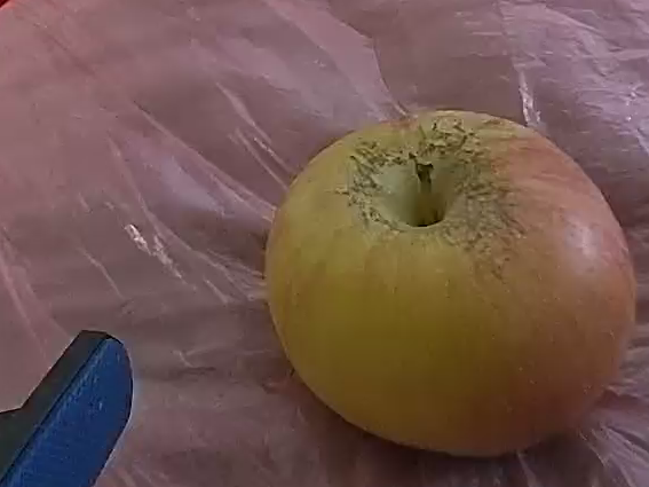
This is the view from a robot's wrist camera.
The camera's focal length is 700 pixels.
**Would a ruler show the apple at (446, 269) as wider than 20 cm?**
no

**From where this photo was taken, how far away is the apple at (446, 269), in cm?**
approx. 11.6 cm

